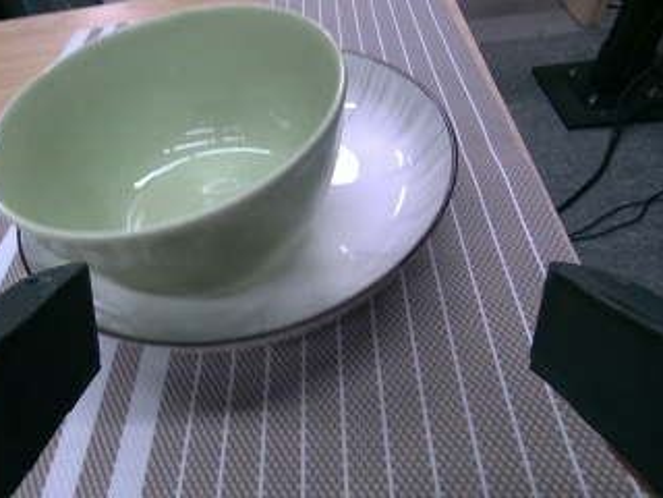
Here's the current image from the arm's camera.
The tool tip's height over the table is 2.2 inches.
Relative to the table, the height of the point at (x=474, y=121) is 0.0 inches.
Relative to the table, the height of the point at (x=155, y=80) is 2.1 inches.
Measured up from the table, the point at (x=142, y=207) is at 0.6 inches.
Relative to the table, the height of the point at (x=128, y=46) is 2.7 inches.
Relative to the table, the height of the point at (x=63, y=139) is 2.1 inches.
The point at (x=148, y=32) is 2.8 inches above the table.
